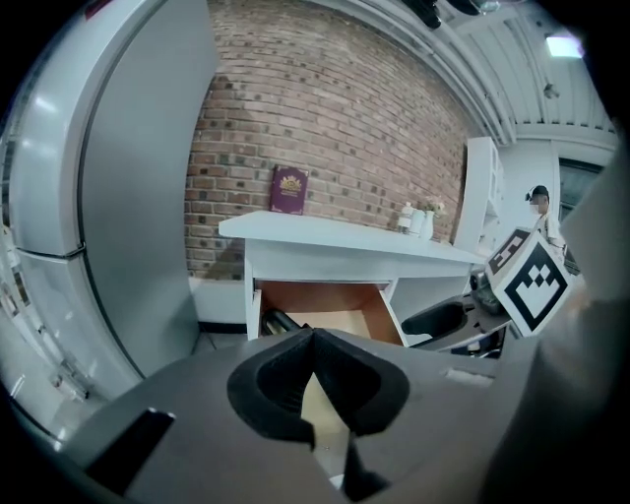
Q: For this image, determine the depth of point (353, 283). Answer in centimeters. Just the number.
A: 29.6
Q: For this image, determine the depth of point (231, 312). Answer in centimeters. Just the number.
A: 77.9
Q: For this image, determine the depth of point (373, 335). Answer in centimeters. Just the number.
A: 34.7
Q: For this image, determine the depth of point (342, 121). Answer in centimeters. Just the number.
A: 66.0
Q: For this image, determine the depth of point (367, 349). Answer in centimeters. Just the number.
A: 6.8
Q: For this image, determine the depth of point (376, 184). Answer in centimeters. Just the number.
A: 83.7
